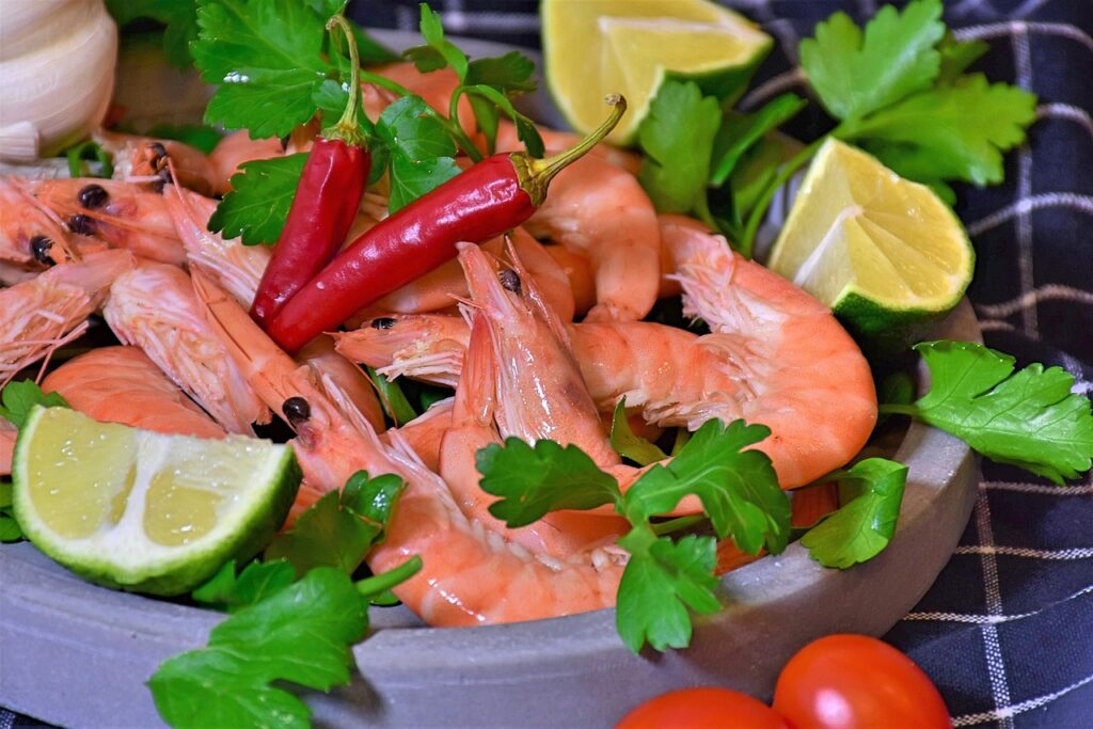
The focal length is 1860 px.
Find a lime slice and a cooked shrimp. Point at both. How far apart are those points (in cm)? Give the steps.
Lime slice: pixel (145, 498), depth ≈ 31.1 cm
Cooked shrimp: pixel (420, 509), depth ≈ 33.1 cm
Offset in the image plane ≈ 4.5 cm
Depth offset = 33.1 - 31.1 = 2.0 cm
Straight-line distance = sqrt(offset in the image plane^2 + depth offset^2) = sqrt(4.5^2 + 2.0^2) = 4.9 cm
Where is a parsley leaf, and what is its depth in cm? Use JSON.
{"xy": [951, 131], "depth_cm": 43.5}
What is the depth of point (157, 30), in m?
0.456
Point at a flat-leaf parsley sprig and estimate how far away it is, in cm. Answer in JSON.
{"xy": [649, 496], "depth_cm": 31.9}
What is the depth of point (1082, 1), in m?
0.481
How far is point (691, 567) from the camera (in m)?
0.307
